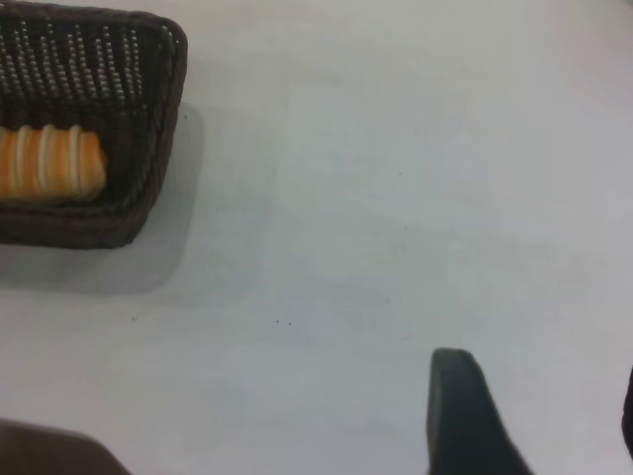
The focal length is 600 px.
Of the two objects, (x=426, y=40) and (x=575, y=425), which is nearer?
(x=575, y=425)

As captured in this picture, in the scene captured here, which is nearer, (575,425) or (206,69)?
(575,425)

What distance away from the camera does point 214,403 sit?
1.411ft

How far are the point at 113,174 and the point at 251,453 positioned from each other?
0.254m

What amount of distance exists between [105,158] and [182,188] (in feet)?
0.220

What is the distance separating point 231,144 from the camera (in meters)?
0.551

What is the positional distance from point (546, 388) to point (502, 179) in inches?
7.61

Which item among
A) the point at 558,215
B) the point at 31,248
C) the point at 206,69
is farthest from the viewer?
the point at 206,69

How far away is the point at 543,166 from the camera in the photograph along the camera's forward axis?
561 mm

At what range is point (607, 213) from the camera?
538 mm

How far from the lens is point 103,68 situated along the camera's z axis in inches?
20.21

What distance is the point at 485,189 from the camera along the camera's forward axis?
54.3cm

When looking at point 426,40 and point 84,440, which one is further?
point 426,40

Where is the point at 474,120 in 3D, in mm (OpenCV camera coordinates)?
(158, -119, 586)

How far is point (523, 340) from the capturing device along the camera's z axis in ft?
1.542

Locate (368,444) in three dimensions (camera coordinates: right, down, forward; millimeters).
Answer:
(40, 141, 422)

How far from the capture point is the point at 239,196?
0.522 meters

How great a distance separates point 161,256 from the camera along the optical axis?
48.7 centimetres

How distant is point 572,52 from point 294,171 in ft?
1.113

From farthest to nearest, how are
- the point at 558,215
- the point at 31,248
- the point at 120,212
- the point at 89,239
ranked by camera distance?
the point at 558,215 → the point at 31,248 → the point at 89,239 → the point at 120,212

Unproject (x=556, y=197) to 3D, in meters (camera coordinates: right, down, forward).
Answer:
(0.220, -0.041, 0.544)

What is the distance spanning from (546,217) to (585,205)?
0.040 metres

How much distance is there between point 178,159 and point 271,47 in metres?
0.169
